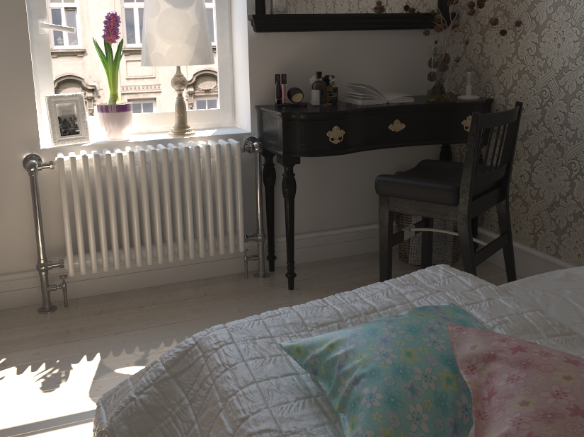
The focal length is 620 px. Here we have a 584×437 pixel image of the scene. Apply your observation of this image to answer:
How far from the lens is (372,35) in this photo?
3.08 meters

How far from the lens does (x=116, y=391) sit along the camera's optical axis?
1480 millimetres

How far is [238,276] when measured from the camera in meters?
3.08

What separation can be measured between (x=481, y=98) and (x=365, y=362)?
90.7 inches

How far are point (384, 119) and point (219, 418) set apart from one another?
1.91 metres

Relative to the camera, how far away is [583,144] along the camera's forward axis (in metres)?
2.56

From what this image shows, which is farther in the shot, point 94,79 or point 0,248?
point 94,79

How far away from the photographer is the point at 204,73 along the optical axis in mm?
3063

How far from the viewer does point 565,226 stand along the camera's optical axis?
107 inches

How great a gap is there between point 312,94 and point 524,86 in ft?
3.14

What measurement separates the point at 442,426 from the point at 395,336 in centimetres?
16

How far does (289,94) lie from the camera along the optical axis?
9.52 ft

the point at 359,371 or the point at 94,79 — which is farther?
the point at 94,79

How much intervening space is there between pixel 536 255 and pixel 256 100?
1.47 meters

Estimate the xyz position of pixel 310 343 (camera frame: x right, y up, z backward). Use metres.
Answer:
(0.03, -0.22, -1.13)

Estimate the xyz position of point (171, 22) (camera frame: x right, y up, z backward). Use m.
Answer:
(-0.52, 0.85, -2.65)

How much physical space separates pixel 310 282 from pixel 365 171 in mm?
679

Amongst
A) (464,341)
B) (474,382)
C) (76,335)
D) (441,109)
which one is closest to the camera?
(474,382)

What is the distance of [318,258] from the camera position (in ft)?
10.7

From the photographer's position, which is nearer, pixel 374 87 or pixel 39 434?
pixel 39 434

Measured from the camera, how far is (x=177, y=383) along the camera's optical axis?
4.43ft

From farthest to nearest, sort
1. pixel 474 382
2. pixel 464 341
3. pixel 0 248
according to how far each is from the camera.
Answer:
pixel 0 248
pixel 464 341
pixel 474 382

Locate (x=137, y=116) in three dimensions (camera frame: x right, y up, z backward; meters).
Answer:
(-0.75, 0.50, -2.98)
